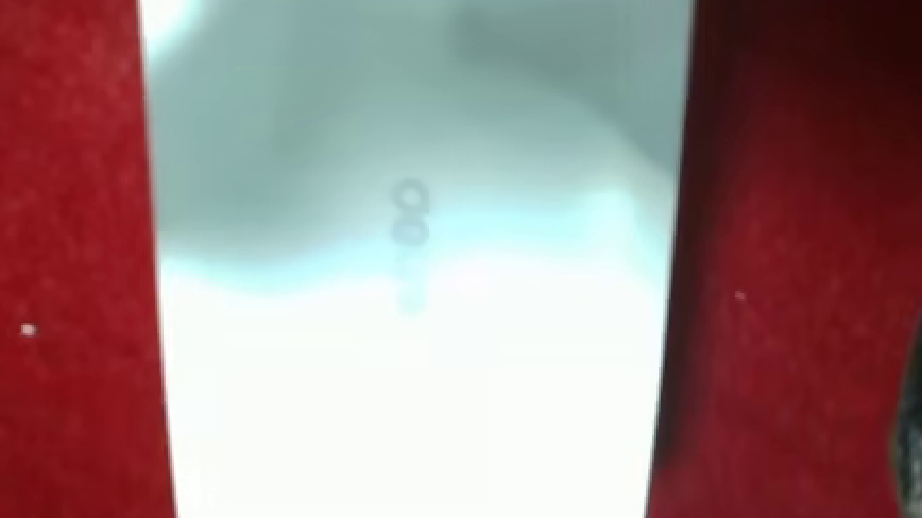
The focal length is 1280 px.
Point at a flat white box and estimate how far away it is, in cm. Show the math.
Position in the image: (417, 85)
Edge pixels: (147, 112), (683, 112)
Size in pixels = 683 - 147 = 536 px
True size ≈ 6.1 cm
Depth = focal length · true size / size in pixels = 1280 · 6.1 / 536 = 14.6 cm
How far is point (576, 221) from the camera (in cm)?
15.0
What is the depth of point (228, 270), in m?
0.156
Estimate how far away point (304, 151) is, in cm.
14.9
